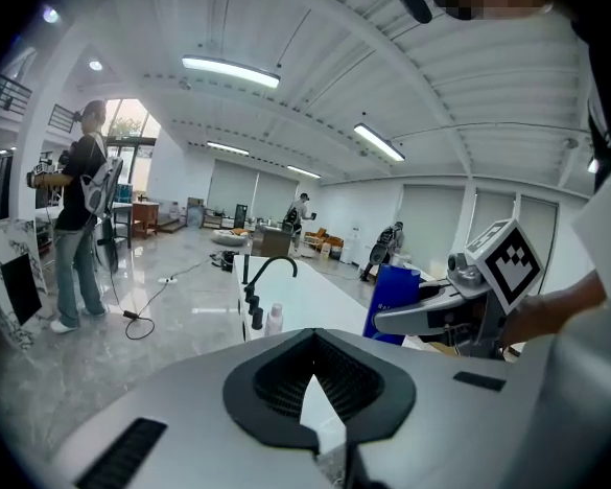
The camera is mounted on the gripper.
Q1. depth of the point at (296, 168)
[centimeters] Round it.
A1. Approximately 469 centimeters

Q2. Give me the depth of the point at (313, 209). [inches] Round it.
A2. Approximately 254 inches

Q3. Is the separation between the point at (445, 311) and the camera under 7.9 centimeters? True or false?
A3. False

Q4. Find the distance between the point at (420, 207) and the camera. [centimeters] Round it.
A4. Approximately 311 centimeters

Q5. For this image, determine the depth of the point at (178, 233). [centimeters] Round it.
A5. Approximately 360 centimeters

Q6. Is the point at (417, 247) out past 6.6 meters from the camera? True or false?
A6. False

